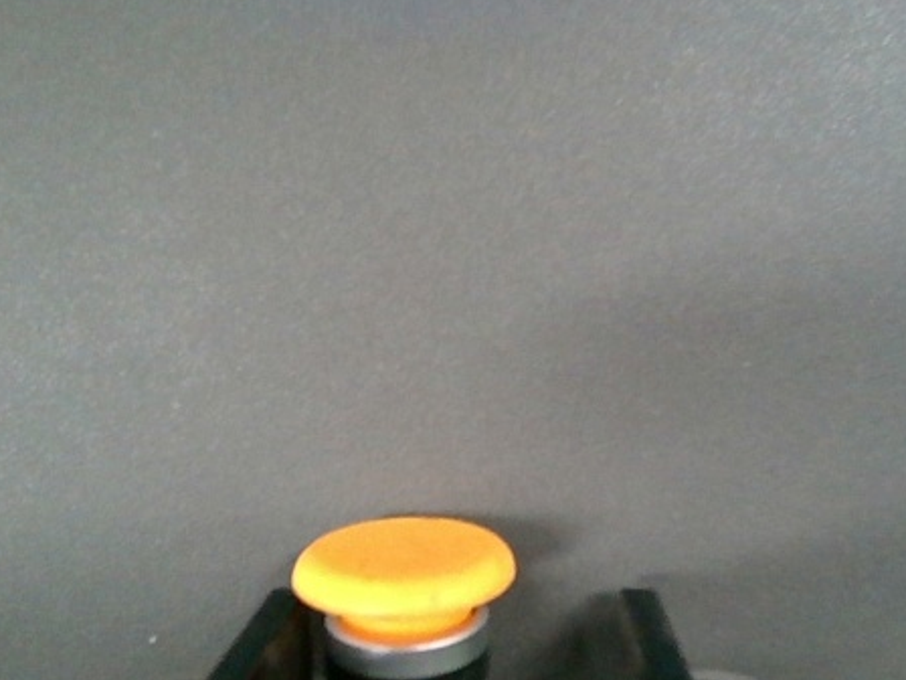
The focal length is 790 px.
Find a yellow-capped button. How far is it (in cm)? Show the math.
Position in the image: (403, 569)
Edges: (292, 581), (514, 581)
Span in the image = 514 − 292 = 222 px
Physical span ≈ 3.9 cm
Depth = focal length × physical span / span in the image = 790 × 3.9 / 222 = 13.9 cm
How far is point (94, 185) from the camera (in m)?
0.15
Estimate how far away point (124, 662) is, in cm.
15.9
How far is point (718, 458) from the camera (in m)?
0.16
